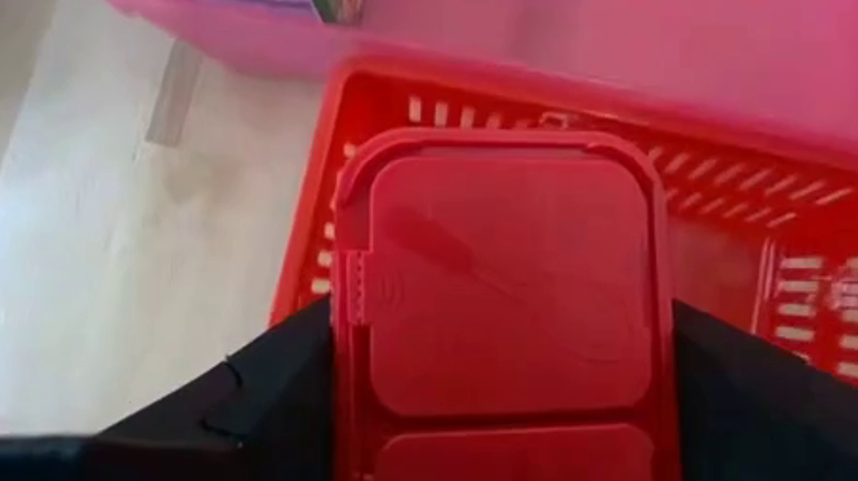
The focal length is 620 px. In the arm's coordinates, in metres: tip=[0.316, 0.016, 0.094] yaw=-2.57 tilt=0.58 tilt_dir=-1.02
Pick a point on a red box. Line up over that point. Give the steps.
Red box: pixel (503, 291)
Spot straight below the gripper: (497, 311)
Error right in the picture ≈ -0.002 m
Error up in the picture ≈ 0.000 m
Picture right, in the arm's axes = (cos(yaw), sin(yaw)) = (cos(-2.57), sin(-2.57)) = (-0.841, -0.541)
Picture up, in the arm's axes = (-sin(yaw), cos(yaw)) = (0.541, -0.841)
Move = error right × picture right + error up × picture up = -0.002 × (-0.841, -0.541) + 0.000 × (0.541, -0.841) = (0.002, 0.001) m
New position = tip + move = (0.316, 0.016) + (0.002, 0.001) = (0.318, 0.017) m
Distance to move = √(0.002² + 0.001²) = 0.002 m
Lined up already (within 0.02 m)? 0.002 < 0.02, so yes
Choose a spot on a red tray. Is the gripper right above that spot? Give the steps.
Red tray: pixel (817, 265)
Spot straight below the gripper: (497, 311)
Error right in the picture ≈ 0.094 m
Error up in the picture ≈ 0.015 m
Picture right, in the arm's axes = (cos(yaw), sin(yaw)) = (cos(-2.57), sin(-2.57)) = (-0.841, -0.541)
Picture up, in the arm's axes = (-sin(yaw), cos(yaw)) = (0.541, -0.841)
Move = error right × picture right + error up × picture up = 0.094 × (-0.841, -0.541) + 0.015 × (0.541, -0.841) = (-0.071, -0.063) m
New position = tip + move = (0.316, 0.016) + (-0.071, -0.063) = (0.245, -0.047) m
Distance to move = √((-0.071)² + (-0.063)²) = 0.095 m
Lined up (within 0.02 m)? 0.095 ≥ 0.02, so no
